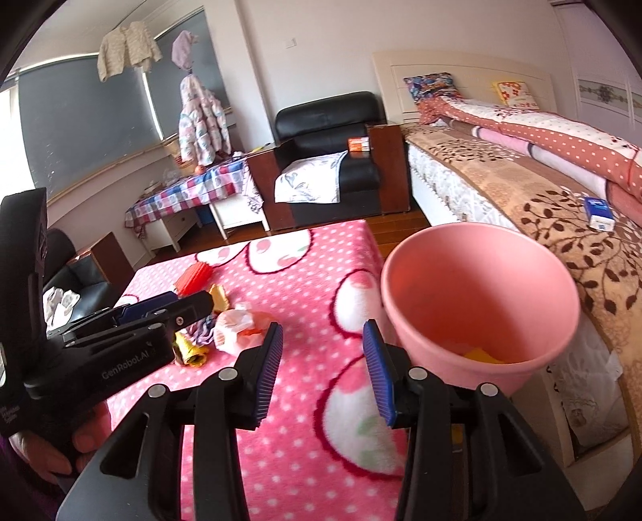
Depth of the pink polka-dot blanket @ 297,441 from the viewer?
Answer: 0.5 feet.
Looking at this photo, what's the depth of the spot at pixel 154,86?
Answer: 5.3 feet.
how far away is the spot at pixel 389,238 from the camera in this shot
Answer: 4.1 feet.
Taking 0.1 feet as the threshold, is the spot at pixel 206,390 beyond it from the camera? Yes or no?
Answer: Yes.
